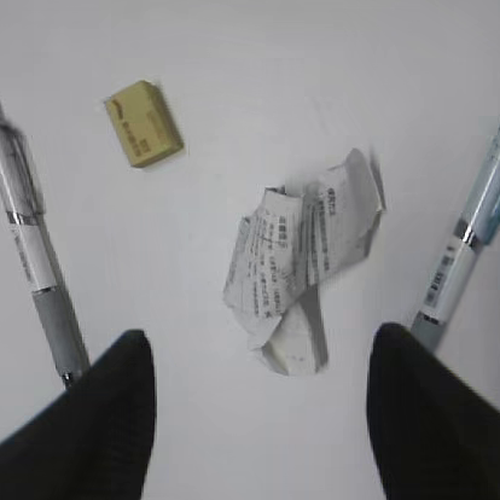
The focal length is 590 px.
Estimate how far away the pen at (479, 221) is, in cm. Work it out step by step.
Actual size ≈ 1.4 cm
Opposite edges: (461, 213), (495, 229)
Size in the image = sqrt((495 - 461)^2 + (229 - 213)^2) = 38 px
Distance = focal length * actual size / size in the image = 590 * 1.4 / 38 = 21.7 cm
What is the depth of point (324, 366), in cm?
25.0
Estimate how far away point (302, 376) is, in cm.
25.3
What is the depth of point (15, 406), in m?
0.283
